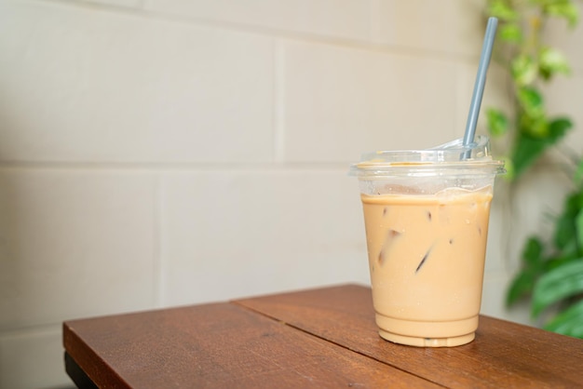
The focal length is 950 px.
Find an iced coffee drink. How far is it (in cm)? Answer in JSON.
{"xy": [427, 242], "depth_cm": 58.6}
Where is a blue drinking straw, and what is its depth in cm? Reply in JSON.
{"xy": [479, 86], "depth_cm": 61.4}
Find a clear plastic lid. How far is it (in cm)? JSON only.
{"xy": [430, 160], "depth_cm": 59.0}
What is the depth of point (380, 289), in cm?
60.9
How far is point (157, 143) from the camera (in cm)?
90.4
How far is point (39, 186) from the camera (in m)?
0.839
